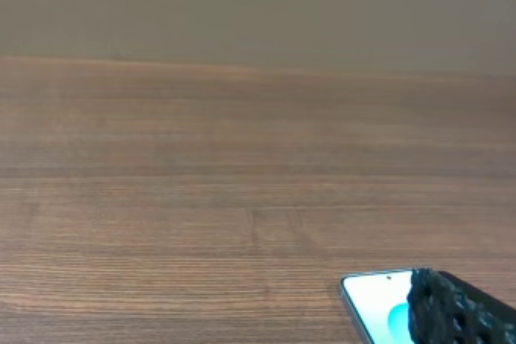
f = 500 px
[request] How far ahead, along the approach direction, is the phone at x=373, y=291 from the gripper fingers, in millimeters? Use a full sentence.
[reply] Depth-wise, along the approach, the phone at x=373, y=291 lies in front of the fingers by 161 millimeters.
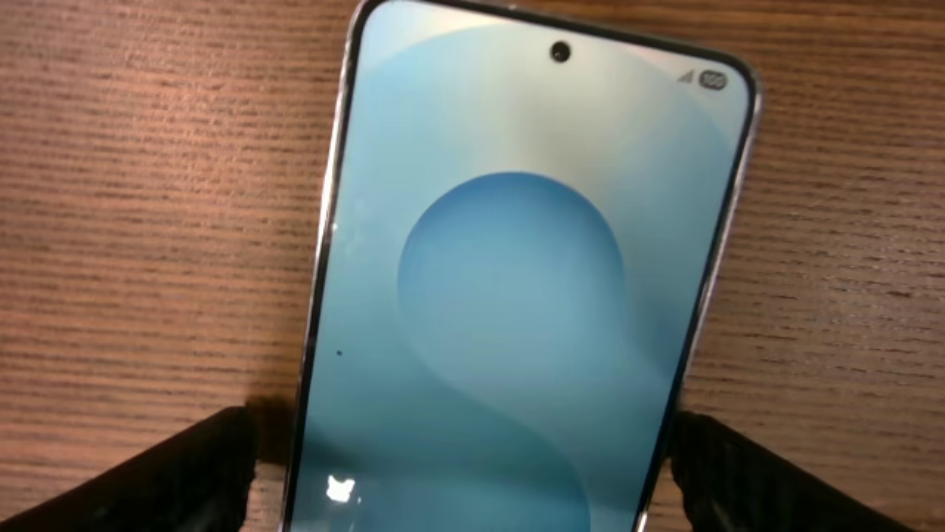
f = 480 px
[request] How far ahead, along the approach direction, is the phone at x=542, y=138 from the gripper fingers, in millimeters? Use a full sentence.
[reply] Depth-wise, along the approach, the phone at x=542, y=138 lies in front of the fingers by 10 millimeters.
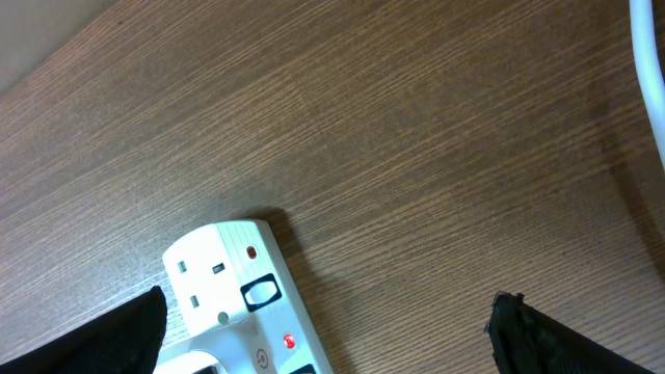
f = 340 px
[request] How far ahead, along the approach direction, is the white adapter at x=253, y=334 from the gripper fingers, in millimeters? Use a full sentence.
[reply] Depth-wise, along the approach, the white adapter at x=253, y=334 lies in front of the fingers by 52 millimeters.
